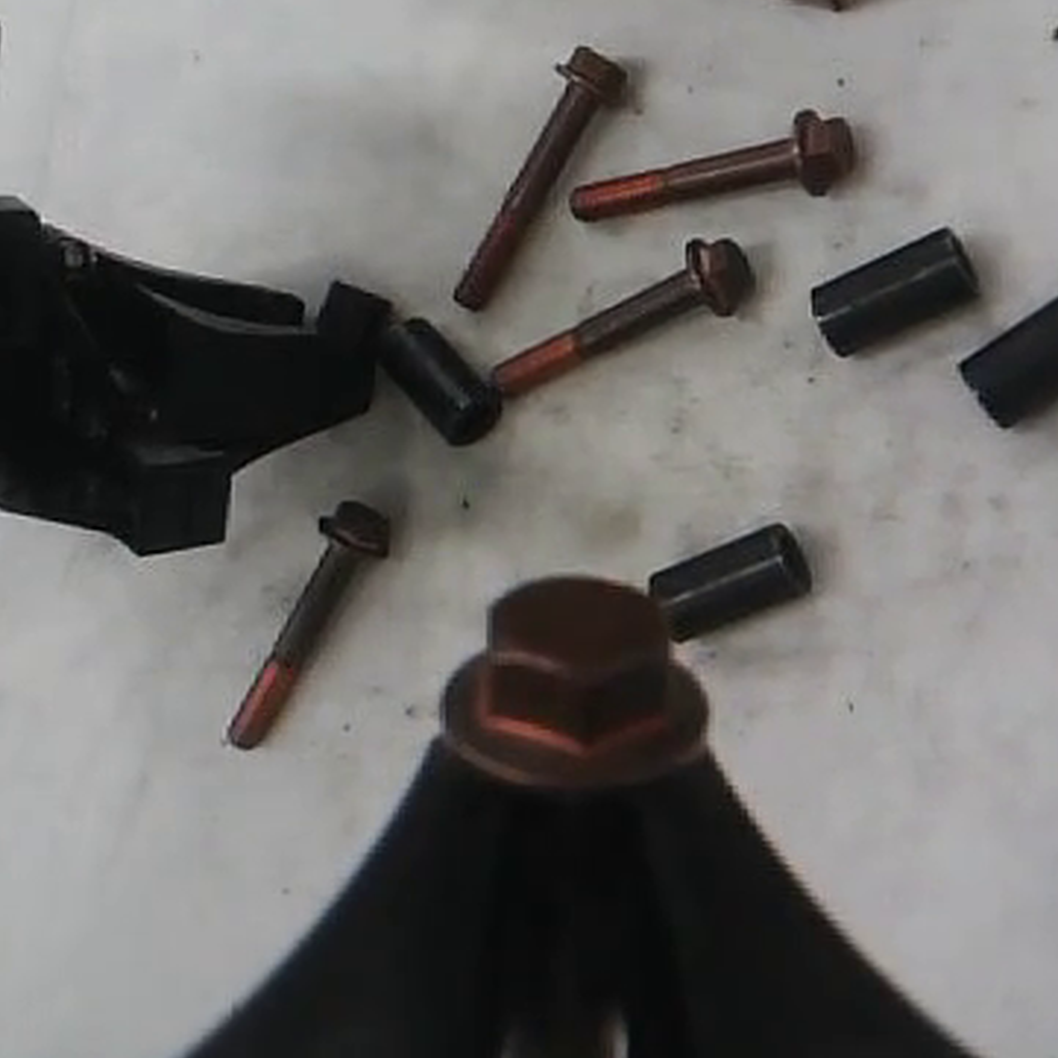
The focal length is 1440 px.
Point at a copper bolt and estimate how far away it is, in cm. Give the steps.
Location: (596, 80)
Endpoints: (454, 293), (605, 59)
Size in pixels = sqrt((605 - 454)**2 + (293 - 59)**2) = 278 px
Physical size ~ 7.1 cm
Distance = focal length * physical size / size in pixels = 1440 * 7.1 / 278 = 36.8 cm
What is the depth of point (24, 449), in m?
0.324
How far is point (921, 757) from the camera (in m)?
0.314
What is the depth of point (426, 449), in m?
0.386
